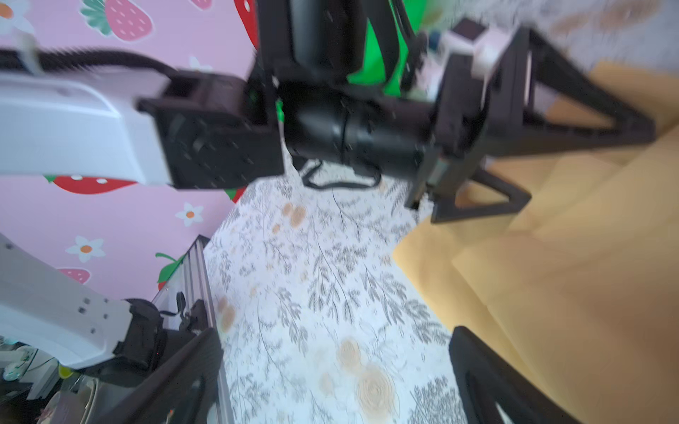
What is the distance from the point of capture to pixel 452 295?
0.673ft

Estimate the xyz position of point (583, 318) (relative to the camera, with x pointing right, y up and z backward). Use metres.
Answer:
(0.158, -0.067, -0.152)

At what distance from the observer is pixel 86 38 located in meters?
0.42

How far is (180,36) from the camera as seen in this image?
47.9 centimetres

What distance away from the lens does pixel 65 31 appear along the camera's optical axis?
1.312 feet

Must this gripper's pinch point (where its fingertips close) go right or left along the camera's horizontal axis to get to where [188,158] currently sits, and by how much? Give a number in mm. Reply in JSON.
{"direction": "left", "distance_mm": 93}

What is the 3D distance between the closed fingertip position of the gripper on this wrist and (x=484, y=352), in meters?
0.05

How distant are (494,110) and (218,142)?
5.90 inches

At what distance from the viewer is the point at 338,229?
338mm

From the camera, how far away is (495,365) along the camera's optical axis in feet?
0.23

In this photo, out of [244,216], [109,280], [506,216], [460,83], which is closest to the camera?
[460,83]

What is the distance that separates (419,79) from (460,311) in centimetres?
18.4

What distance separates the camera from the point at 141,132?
0.14m

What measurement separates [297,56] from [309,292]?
263mm

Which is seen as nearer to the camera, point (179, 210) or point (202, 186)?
point (202, 186)

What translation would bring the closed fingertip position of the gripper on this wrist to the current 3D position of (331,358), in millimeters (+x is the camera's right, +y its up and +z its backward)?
(-3, -105, -166)

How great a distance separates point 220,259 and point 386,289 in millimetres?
402

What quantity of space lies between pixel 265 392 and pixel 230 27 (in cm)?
63.6

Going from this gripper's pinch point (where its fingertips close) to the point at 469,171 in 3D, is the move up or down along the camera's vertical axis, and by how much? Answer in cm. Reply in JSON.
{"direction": "up", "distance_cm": 6.9}

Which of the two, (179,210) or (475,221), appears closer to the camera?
(475,221)

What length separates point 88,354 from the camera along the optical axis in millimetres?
269

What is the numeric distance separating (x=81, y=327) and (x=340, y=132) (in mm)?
344

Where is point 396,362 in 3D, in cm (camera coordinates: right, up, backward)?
(5.6, -13.4, -21.9)

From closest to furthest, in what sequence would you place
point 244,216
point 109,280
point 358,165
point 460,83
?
1. point 460,83
2. point 358,165
3. point 244,216
4. point 109,280

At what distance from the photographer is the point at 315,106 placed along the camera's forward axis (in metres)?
0.17

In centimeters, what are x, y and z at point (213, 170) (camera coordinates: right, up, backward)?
(-8.2, 2.3, -15.9)

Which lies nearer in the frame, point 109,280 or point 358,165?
point 358,165
